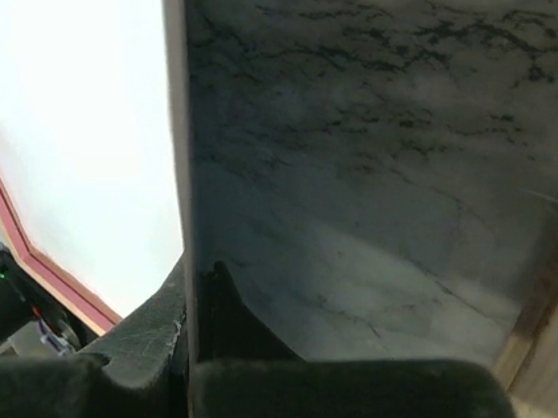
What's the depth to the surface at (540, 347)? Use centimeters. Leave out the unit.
10.7
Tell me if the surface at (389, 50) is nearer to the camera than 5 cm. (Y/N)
N.
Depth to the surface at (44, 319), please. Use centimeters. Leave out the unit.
49.5
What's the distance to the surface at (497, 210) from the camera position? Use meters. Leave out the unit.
0.120
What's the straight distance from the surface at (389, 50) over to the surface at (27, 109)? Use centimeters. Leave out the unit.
19.9
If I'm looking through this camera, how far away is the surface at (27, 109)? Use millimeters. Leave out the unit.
246
